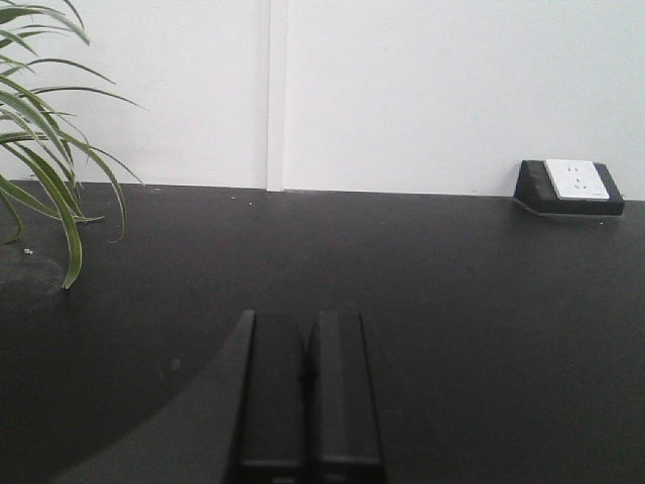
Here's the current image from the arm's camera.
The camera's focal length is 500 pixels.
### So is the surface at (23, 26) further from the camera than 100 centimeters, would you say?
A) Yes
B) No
B

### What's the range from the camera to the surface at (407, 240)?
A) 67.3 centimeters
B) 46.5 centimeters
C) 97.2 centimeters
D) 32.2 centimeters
A

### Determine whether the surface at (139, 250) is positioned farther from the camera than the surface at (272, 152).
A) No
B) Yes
A

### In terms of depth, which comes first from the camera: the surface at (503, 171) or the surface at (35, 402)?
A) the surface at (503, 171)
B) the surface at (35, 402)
B

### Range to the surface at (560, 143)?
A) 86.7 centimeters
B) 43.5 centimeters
A

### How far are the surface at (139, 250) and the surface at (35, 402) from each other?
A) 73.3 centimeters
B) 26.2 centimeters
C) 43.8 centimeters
B

